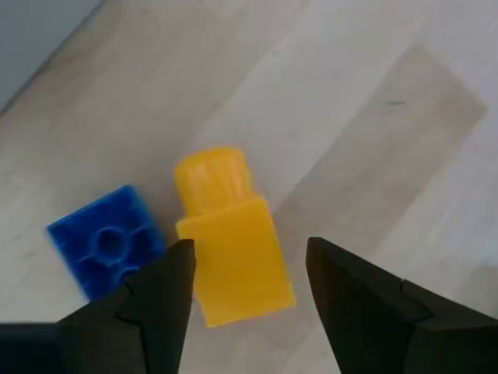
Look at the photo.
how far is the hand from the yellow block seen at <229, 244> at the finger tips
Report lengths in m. 0.006 m.
